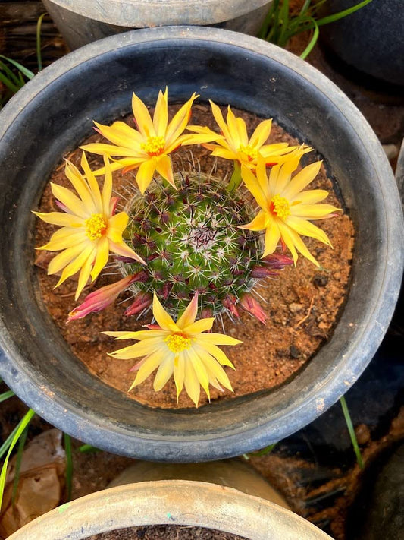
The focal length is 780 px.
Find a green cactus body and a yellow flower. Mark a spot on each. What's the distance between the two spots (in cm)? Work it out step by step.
Green cactus body: at (193, 244), depth: about 36.9 cm
Yellow flower: at (85, 227), depth: about 36.3 cm
Offset in the image plane: about 5.1 cm
Depth offset = 36.9 - 36.3 = 0.6 cm
Distance = sqrt(offset in the image plane^2 + depth offset^2) = sqrt(5.1^2 + 0.6^2) = 5.1 cm
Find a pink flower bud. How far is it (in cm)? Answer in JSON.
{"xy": [101, 298], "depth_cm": 37.9}
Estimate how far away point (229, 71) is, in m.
0.426
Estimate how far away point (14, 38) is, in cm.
55.7
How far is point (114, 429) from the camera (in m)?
0.388
